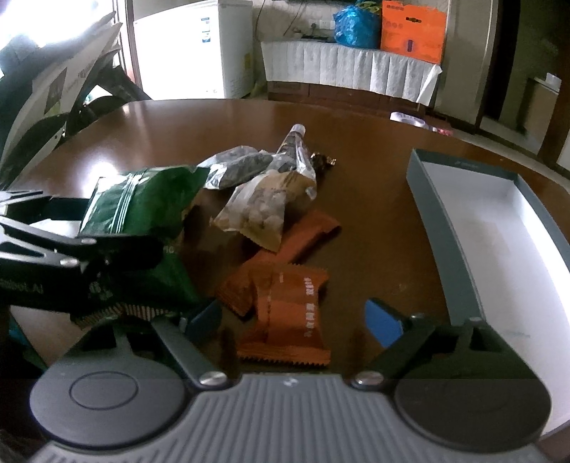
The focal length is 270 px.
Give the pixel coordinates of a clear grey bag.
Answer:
[235, 167]

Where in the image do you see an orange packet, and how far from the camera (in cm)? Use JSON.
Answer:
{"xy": [289, 313], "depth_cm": 16.0}

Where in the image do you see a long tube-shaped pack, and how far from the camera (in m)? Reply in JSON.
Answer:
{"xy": [294, 150], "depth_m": 0.313}

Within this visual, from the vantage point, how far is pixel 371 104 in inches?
63.57

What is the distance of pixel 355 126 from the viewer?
1.343 feet

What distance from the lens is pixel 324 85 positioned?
5.379ft

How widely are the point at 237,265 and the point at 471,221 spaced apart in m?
0.250

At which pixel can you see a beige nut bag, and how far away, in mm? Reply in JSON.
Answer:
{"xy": [264, 210], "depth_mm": 212}

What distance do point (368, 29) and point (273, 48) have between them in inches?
26.78

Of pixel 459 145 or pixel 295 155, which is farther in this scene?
pixel 459 145

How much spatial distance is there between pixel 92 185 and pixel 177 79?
1921 mm

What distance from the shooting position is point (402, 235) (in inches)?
9.21

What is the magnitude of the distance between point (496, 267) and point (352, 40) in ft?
5.736

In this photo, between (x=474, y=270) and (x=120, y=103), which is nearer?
(x=474, y=270)

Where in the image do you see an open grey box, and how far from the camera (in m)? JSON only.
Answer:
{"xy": [435, 228], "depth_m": 0.215}

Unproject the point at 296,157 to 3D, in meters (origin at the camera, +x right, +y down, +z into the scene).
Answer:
(0.009, -0.092, 0.299)

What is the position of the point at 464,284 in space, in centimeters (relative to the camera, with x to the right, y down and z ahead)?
(12.4, 3.3, 15.5)

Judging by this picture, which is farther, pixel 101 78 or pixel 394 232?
pixel 101 78

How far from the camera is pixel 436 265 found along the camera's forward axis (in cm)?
20.8

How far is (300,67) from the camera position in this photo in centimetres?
159.2

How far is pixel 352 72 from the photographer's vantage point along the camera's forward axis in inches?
58.64

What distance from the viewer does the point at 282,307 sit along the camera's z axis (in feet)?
0.531
